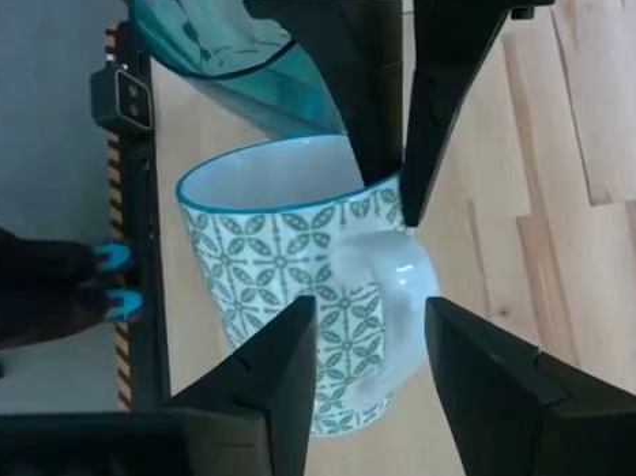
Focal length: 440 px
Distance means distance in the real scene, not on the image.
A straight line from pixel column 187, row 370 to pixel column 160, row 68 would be twenty-eight centimetres long.
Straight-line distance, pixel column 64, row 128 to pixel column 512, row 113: one hundred forty-two centimetres.
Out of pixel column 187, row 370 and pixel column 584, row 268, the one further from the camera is pixel column 187, row 370.
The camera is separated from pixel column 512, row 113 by thirty-six centimetres.
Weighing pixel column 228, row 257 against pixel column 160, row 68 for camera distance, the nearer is pixel column 228, row 257.
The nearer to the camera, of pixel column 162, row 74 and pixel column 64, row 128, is pixel column 162, row 74.
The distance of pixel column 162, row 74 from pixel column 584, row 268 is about forty-one centimetres.
